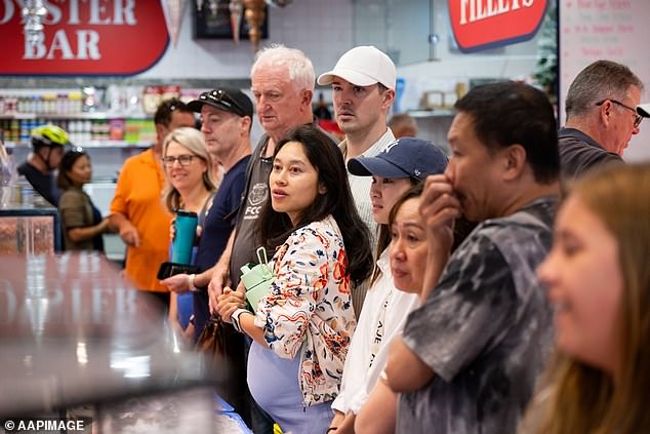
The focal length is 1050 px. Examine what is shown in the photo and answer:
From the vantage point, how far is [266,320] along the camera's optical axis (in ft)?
10.7

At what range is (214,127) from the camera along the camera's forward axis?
15.4 ft

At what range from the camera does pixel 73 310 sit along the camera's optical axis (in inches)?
61.2

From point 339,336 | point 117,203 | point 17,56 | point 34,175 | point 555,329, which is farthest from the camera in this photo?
point 17,56

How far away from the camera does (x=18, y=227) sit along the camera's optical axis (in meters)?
4.59

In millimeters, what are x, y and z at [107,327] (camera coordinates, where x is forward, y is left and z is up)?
(1498, 311, -158)

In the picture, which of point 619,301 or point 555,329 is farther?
point 555,329

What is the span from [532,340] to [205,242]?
298 cm

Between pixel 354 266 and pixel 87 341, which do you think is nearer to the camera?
pixel 87 341

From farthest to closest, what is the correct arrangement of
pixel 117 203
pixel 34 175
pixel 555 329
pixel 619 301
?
pixel 34 175 > pixel 117 203 > pixel 555 329 > pixel 619 301

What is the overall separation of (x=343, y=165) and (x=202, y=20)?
8648 mm

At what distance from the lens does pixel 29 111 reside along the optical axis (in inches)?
460

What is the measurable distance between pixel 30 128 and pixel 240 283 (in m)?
8.73

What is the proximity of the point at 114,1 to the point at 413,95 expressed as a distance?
11.5 ft

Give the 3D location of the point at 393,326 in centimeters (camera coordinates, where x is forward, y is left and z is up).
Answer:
(271, -18, -28)

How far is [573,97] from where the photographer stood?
409cm

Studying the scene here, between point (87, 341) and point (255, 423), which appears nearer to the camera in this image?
point (87, 341)

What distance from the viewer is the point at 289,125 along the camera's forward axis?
167 inches

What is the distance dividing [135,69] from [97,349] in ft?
35.0

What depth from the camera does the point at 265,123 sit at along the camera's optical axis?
4.23 metres

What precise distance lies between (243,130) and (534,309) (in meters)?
3.03

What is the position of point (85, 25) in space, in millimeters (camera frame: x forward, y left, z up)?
(11547, 2634, 2109)

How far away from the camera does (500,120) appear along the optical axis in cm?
195
